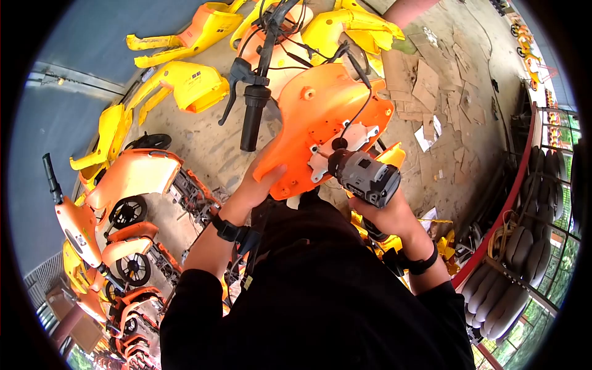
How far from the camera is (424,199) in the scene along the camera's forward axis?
150.2 cm

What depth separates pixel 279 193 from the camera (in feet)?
1.13

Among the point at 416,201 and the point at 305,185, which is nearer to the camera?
the point at 305,185

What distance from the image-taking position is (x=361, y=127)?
0.33 meters

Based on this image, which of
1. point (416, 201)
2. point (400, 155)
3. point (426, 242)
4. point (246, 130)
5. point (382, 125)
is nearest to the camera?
point (426, 242)

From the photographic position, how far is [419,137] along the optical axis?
1.38 metres

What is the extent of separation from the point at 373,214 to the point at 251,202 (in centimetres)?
21.7

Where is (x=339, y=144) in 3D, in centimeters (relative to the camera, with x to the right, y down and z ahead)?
(7.5, -7.4, 33.2)

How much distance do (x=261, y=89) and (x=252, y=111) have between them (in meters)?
0.05

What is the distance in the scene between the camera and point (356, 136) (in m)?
0.33

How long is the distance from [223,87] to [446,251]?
2.60 m

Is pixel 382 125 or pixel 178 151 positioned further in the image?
pixel 178 151

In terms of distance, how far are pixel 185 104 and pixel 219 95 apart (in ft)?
0.90

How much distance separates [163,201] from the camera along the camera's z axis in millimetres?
1258

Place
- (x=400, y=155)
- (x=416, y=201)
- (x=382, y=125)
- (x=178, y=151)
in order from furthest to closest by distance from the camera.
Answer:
1. (x=416, y=201)
2. (x=178, y=151)
3. (x=400, y=155)
4. (x=382, y=125)

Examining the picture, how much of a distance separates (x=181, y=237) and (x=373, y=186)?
1.56 metres

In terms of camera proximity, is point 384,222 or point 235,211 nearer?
point 384,222

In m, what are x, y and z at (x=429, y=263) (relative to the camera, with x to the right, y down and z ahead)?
(0.244, 0.145, 0.266)

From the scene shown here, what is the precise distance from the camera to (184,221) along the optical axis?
50.69 inches

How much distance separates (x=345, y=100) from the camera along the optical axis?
34.3 centimetres

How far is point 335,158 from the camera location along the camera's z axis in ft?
0.91

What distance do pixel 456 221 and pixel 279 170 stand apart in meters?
2.33

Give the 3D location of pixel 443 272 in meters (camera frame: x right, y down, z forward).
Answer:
(0.287, 0.172, 0.261)
